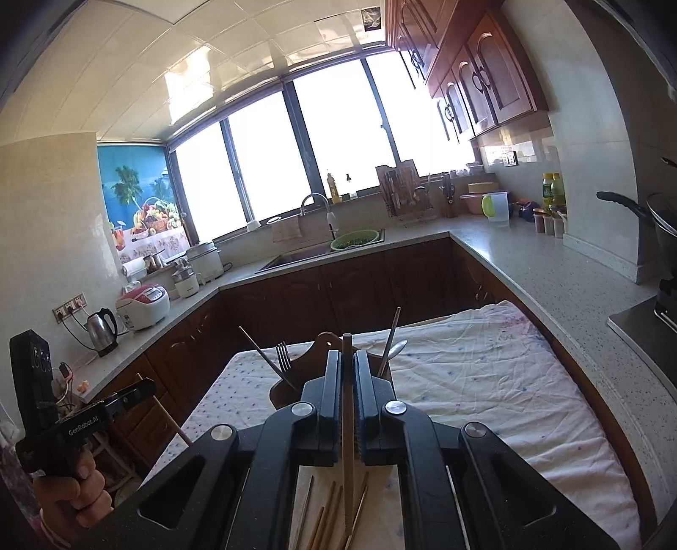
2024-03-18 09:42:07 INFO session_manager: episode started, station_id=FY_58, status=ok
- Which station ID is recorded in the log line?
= The station ID in the log line is FY_58.
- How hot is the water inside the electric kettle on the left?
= I can't tell the temperature of any water in the kettle from a photo.
- Are the camera and the metal fork at (x=282, y=358) separated by more than 61 cm?
= no
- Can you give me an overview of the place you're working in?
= I'm in a kitchen with wide, bright windows, a long counter running around the room, and a sink below the windows. In front of me is a table covered with a pale patterned cloth, holding a brown holder with utensils and several loose sticks. Another gripper held by a hand is visible on the left.
- depth of the speckled grey kitchen counter at (x=508, y=250)
Report lengths in cm. Leave out the unit.
= 75.1
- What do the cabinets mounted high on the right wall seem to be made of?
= Reddish-brown wood
